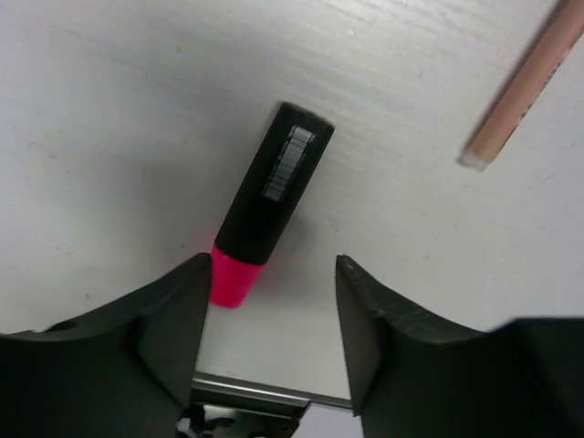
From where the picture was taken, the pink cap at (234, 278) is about 17.4 centimetres away.
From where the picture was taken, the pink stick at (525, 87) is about 13.9 centimetres away.
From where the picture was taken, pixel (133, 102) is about 14.4 centimetres away.
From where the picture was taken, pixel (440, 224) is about 18.1 centimetres away.
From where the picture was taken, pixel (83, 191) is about 16.4 centimetres away.
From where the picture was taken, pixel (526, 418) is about 3.3 centimetres away.
